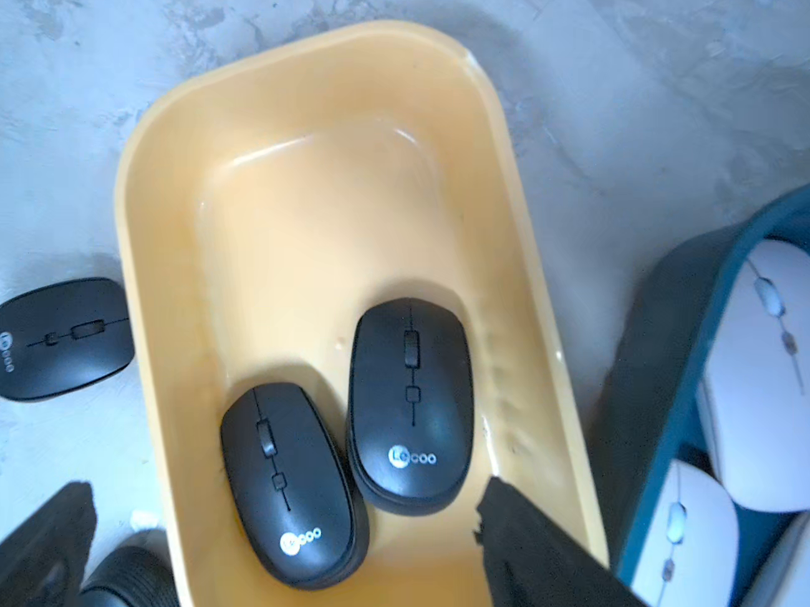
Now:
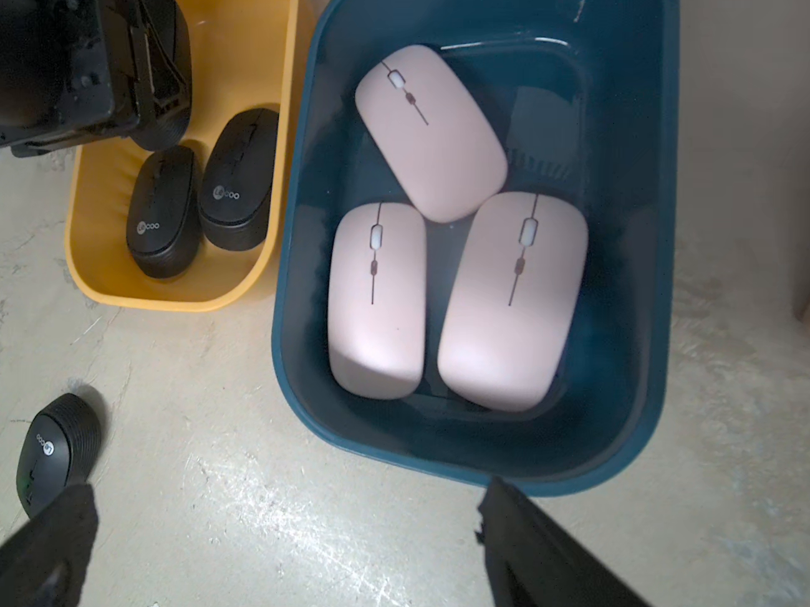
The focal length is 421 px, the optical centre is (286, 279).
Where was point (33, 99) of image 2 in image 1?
moved
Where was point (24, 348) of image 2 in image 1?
[55, 435]
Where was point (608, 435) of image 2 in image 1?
out of view
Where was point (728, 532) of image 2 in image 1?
out of view
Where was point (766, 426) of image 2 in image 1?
out of view
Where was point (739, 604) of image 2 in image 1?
out of view
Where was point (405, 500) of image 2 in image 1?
out of view
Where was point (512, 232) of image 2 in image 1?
out of view
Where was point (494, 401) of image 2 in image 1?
out of view
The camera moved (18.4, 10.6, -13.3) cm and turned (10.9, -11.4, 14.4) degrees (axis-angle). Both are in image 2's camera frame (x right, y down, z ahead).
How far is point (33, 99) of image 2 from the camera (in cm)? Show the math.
Match in image 1: it moved, so can't triangulate
Estimated depth ≈ 18.8 cm
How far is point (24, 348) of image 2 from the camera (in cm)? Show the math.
Match in image 1: (55, 435)
Lens distortion: small, but non-square pixels can throw off triangulation
Estimated depth ≈ 38.8 cm
